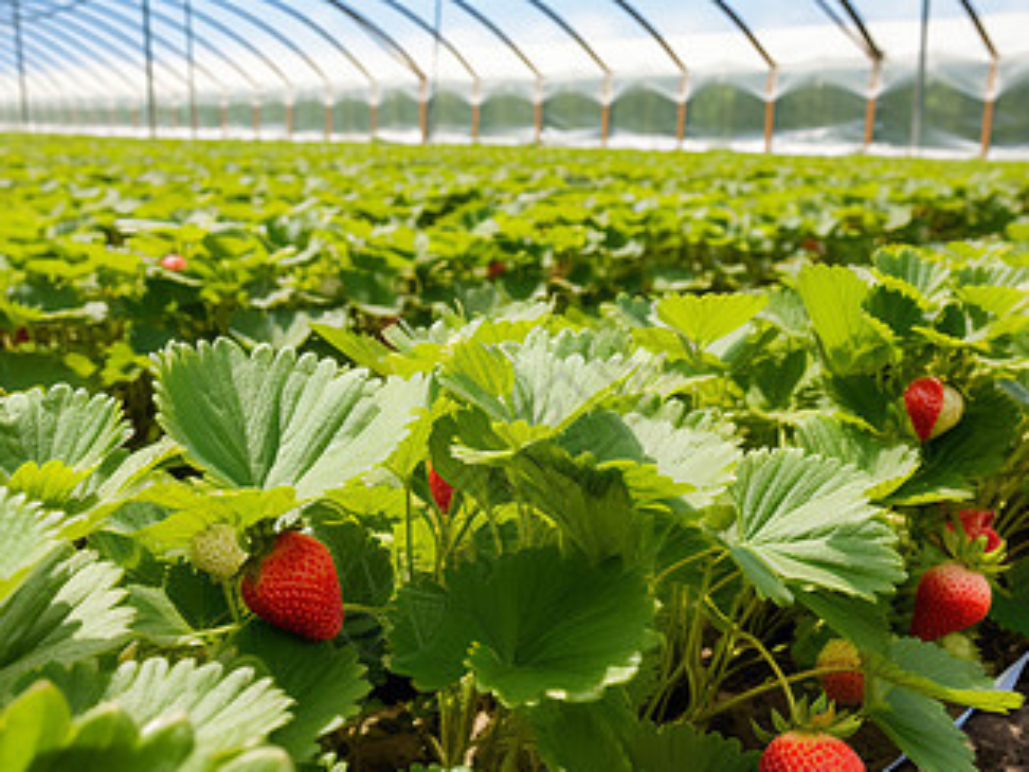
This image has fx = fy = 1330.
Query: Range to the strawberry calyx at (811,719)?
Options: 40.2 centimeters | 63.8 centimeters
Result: 40.2 centimeters
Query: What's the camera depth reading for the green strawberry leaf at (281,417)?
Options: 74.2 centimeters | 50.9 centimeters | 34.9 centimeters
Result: 34.9 centimeters
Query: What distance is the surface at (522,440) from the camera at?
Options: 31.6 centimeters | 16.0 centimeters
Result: 31.6 centimeters
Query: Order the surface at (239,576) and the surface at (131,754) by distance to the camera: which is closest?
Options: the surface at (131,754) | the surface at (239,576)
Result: the surface at (131,754)
